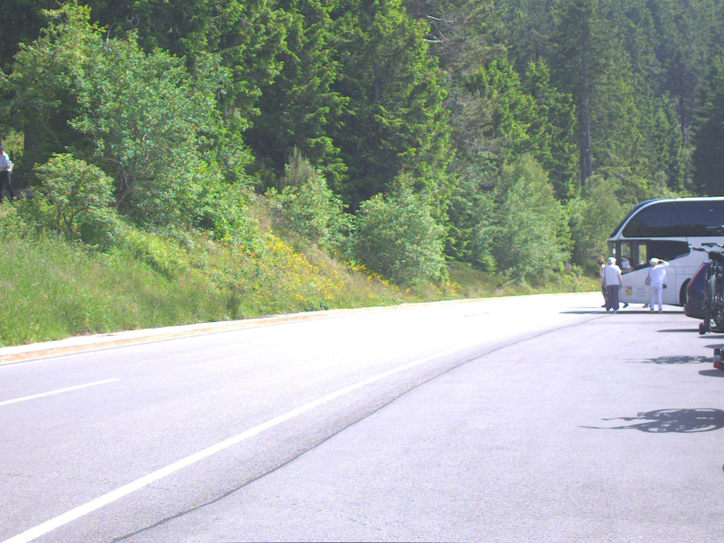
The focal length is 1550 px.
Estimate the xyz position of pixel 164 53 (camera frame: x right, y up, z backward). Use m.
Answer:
(-6.88, 7.54, -53.94)

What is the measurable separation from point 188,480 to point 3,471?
4.76 feet

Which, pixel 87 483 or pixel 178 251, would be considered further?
pixel 178 251

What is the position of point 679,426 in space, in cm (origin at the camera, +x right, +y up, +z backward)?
(265, -129, -1300)

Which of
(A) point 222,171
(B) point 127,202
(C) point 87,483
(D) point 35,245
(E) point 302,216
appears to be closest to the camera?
(C) point 87,483

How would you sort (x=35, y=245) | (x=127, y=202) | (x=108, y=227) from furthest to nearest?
1. (x=127, y=202)
2. (x=108, y=227)
3. (x=35, y=245)

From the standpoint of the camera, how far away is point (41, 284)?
111 feet

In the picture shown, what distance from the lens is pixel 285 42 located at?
65.5 m

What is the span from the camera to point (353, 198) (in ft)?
227

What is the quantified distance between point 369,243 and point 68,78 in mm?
26108

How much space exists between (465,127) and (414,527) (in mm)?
69807

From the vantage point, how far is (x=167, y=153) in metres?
45.4

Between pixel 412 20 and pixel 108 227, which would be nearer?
pixel 108 227

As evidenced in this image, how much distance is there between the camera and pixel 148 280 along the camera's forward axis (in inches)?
1561

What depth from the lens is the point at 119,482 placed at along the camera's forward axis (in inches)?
406

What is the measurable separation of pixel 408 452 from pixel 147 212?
37271 mm

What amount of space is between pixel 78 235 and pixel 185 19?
16.7m

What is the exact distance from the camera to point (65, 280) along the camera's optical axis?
3554 cm

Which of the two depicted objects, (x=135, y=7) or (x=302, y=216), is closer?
(x=135, y=7)

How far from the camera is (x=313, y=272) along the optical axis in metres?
55.4

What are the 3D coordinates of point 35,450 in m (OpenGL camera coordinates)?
(-2.55, -1.40, -12.10)

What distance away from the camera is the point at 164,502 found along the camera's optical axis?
9.41 m

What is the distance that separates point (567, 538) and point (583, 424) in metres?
5.18
